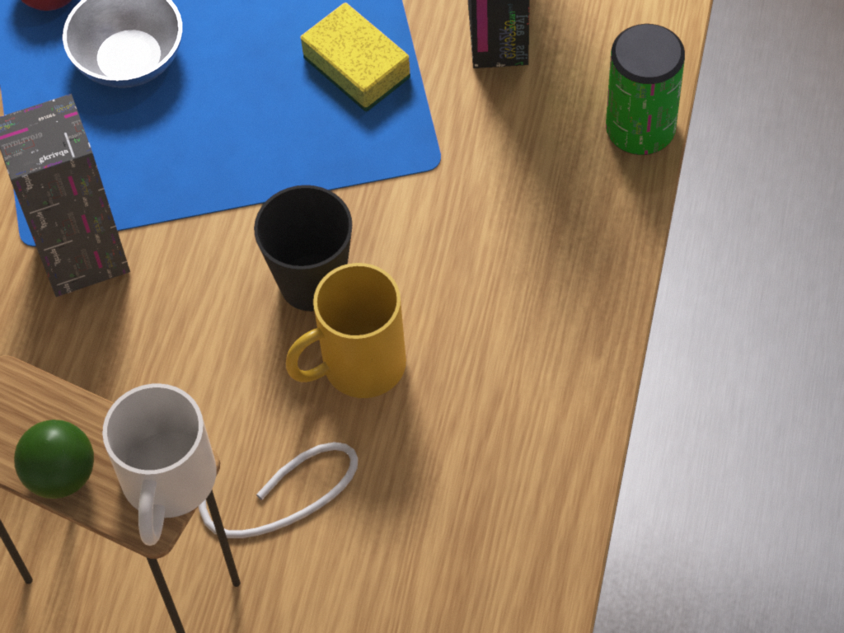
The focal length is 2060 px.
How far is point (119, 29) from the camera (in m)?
2.010
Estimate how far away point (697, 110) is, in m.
2.942
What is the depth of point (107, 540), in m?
1.756
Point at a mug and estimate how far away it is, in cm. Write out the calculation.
Pixel: (156, 443)
Opposite edges: (136, 387), (185, 513)
Apparent size = √((185 - 136)² + (513 - 387)²) = 135 px
Actual size ≈ 10.0 cm
Distance = focal length · actual size / apparent size = 2060 · 10.0 / 135 = 152.6 cm
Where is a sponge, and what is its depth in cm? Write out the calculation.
Pixel: (355, 57)
Opposite edges: (317, 23), (394, 90)
Apparent size = √((394 - 317)² + (90 - 23)²) = 102 px
Actual size ≈ 9.8 cm
Distance = focal length · actual size / apparent size = 2060 · 9.8 / 102 = 197.9 cm
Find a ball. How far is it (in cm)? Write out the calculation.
Pixel: (53, 459)
Opposite edges: (14, 459), (93, 459)
Apparent size = 93 - 14 = 79 px
Actual size ≈ 5.5 cm
Distance = focal length · actual size / apparent size = 2060 · 5.5 / 79 = 143.4 cm
